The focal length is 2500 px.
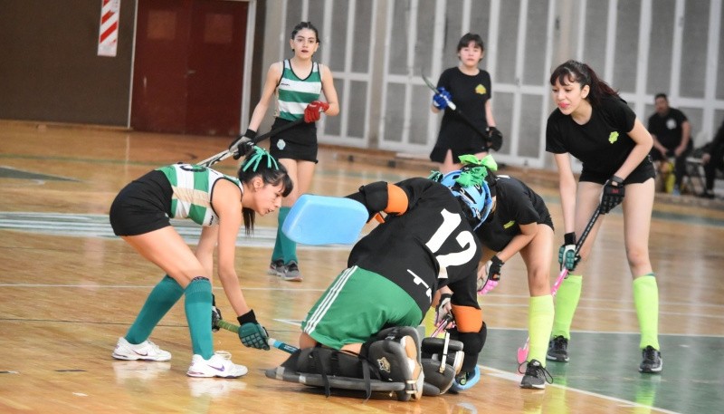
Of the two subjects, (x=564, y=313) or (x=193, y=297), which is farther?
(x=564, y=313)

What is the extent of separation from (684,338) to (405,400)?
5.21 meters

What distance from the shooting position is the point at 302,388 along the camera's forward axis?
10961 millimetres

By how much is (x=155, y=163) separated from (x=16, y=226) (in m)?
14.6

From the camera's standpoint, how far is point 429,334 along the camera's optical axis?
13.1 meters

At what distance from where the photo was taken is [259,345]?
36.4ft

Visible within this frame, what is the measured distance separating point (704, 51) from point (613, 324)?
25.5m

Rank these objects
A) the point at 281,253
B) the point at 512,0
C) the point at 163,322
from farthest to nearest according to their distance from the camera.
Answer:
the point at 512,0
the point at 281,253
the point at 163,322

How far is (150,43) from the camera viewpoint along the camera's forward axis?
50359mm

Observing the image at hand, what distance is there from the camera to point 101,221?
2217 cm

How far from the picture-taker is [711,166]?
1429 inches

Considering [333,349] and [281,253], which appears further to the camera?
[281,253]

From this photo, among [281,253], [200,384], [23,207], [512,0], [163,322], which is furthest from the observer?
[512,0]

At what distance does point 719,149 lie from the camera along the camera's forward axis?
35929 mm

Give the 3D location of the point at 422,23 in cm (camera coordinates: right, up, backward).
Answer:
(115, 350, -4759)

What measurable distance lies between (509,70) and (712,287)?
2475 cm

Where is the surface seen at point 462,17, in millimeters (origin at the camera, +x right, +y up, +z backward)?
(1855, 3508, -46286)

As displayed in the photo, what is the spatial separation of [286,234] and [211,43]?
4099 cm

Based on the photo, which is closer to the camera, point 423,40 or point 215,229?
point 215,229

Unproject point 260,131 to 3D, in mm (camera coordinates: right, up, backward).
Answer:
(-2038, 1503, -49951)

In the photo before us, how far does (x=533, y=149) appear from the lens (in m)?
44.0

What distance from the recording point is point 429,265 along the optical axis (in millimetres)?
11004

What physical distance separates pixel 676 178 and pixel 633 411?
26.3 metres
